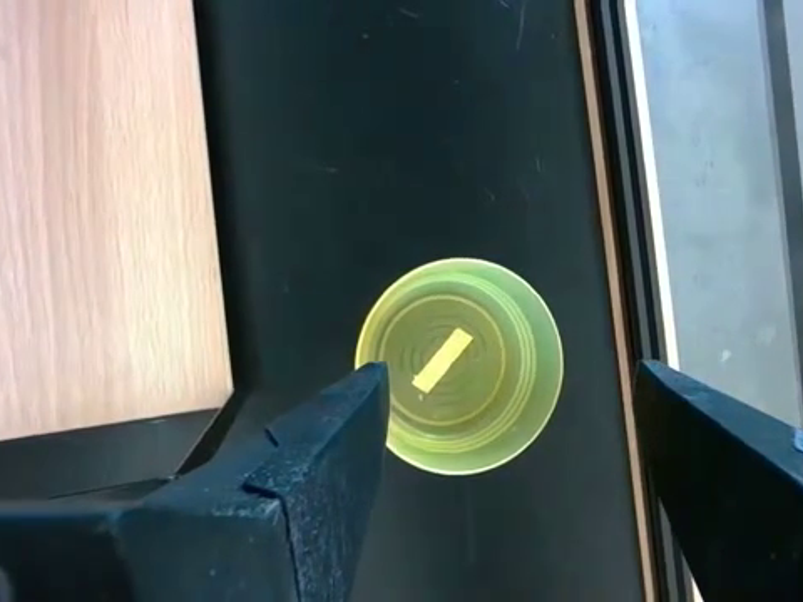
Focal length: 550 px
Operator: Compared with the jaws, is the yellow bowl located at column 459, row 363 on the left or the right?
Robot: left
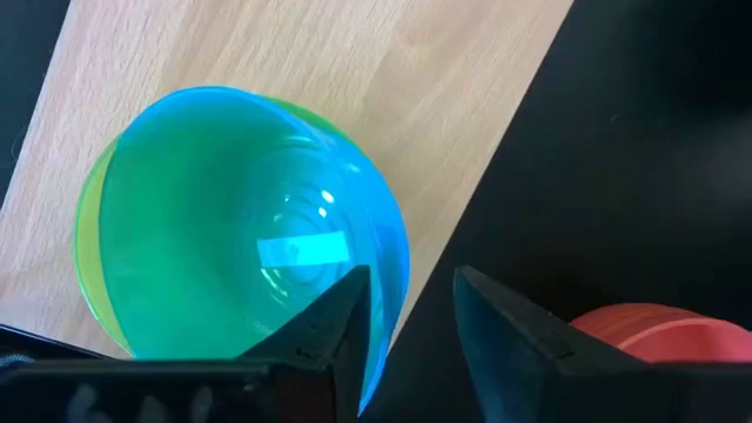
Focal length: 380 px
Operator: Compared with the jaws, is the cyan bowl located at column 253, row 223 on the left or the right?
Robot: left
